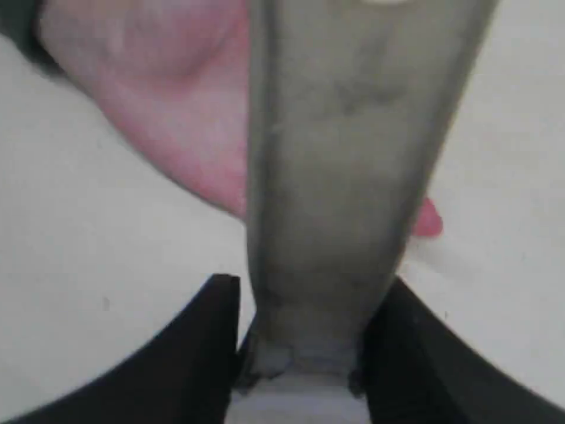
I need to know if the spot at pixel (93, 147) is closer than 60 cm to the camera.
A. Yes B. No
A
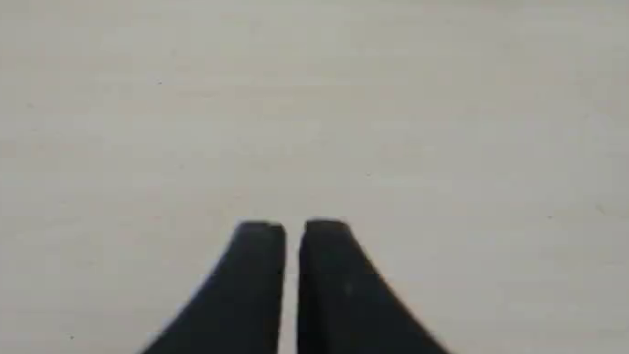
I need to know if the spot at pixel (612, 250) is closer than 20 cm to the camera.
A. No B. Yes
A
